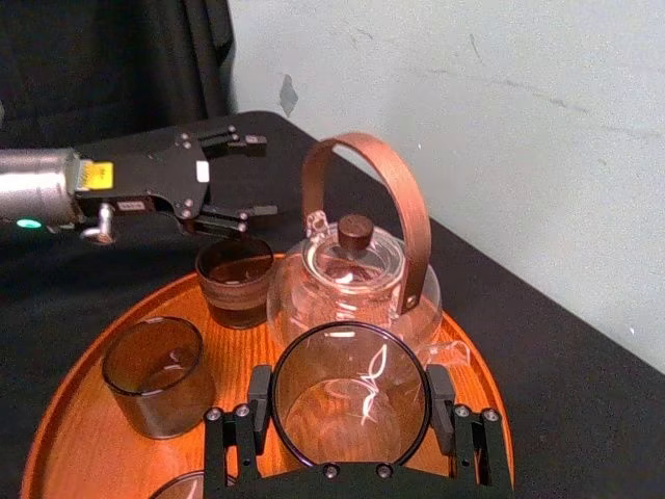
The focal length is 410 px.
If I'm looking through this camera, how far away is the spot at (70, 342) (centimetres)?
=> ~36.4 centimetres
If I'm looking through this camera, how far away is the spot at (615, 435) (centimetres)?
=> ~29.9 centimetres
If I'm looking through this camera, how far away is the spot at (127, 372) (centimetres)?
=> ~30.2 centimetres
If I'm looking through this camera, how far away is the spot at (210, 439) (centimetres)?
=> ~14.4 centimetres
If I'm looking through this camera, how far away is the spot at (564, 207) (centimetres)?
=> ~37.1 centimetres
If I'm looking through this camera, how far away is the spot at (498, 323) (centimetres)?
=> ~38.3 centimetres
